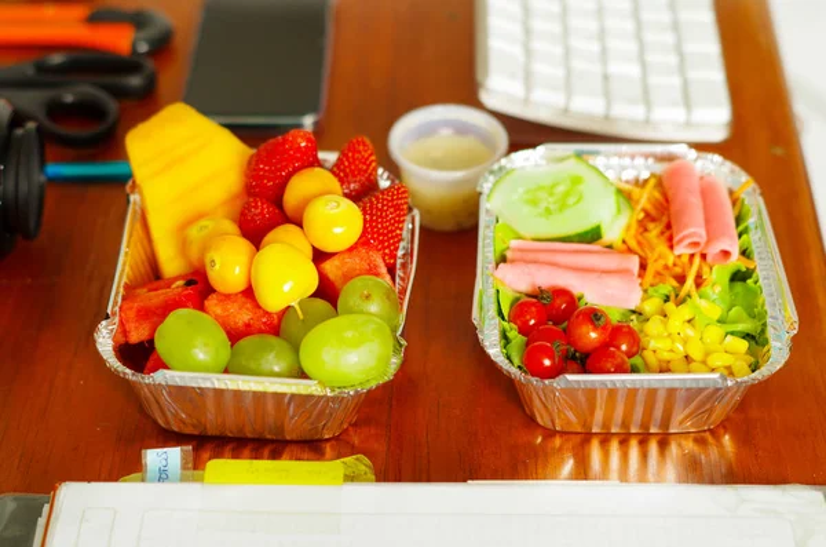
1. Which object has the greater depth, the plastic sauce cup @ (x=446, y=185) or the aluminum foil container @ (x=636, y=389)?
the plastic sauce cup
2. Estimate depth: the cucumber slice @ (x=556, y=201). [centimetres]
approx. 57.8 cm
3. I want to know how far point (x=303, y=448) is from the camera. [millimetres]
approx. 531 mm
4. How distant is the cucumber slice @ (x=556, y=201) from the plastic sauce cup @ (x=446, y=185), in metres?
approx. 0.048 m
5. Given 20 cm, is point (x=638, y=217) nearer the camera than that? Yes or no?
no
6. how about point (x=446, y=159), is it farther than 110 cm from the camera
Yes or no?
no
